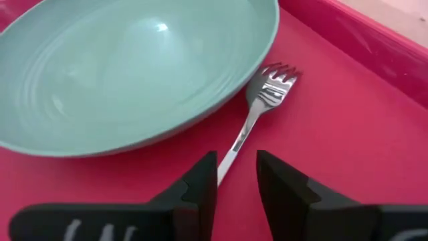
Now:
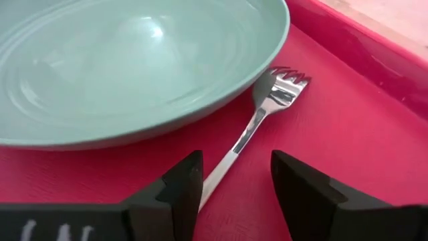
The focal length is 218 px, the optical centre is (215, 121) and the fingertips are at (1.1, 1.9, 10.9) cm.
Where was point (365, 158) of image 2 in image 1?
[356, 153]
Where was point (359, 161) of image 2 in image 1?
[351, 156]
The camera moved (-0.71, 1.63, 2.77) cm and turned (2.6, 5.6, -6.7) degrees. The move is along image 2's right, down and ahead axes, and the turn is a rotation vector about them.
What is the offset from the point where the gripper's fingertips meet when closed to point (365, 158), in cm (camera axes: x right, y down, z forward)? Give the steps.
Same point in image 1: (356, 153)
Lens distortion: small
Without the rotation = (356, 153) rotated by (-2.6, -5.6, 6.7) degrees = (324, 175)
Parallax in x = 324 - 365 = -41 px
Pixels from centre = 324 - 215 = 109 px
Depth = (focal length × move right - pixels from centre × move ahead) / parallax = (218 × (-0.71) - 109 × 2.77) / (-41) = (-154.78 - 301.93) / (-41) = -456.71 / (-41) = 11.1 cm
Right of the camera = (x - centre x) × depth / focal length = (365 - 215) × 11.1 / 218 = 7.6 cm
Down from the camera = (y - centre y) × depth / focal length = (158 - 121) × 11.1 / 218 = 1.9 cm
From the fingertips = (right, down, depth) - fingertips = (7.6, 1.9, 11.1) - (1.1, 1.9, 10.9) = (6.5, 0.0, 0.2) cm
Would the fingertips close on that exact spot? no
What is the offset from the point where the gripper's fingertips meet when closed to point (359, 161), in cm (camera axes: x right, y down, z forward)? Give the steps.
Same point in image 1: (351, 156)
Lens distortion: small
Without the rotation = (351, 156) rotated by (-2.6, -5.6, 6.7) degrees = (319, 178)
Parallax in x = 319 - 359 = -40 px
Pixels from centre = 319 - 215 = 104 px
Depth = (focal length × move right - pixels from centre × move ahead) / parallax = (218 × (-0.71) - 104 × 2.77) / (-40) = (-154.78 - 288.08) / (-40) = -442.86 / (-40) = 11.1 cm
Right of the camera = (x - centre x) × depth / focal length = (359 - 215) × 11.1 / 218 = 7.3 cm
Down from the camera = (y - centre y) × depth / focal length = (161 - 121) × 11.1 / 218 = 2.0 cm
From the fingertips = (right, down, depth) - fingertips = (7.3, 2.0, 11.1) - (1.1, 1.9, 10.9) = (6.2, 0.1, 0.2) cm
Would the fingertips close on that exact spot? no
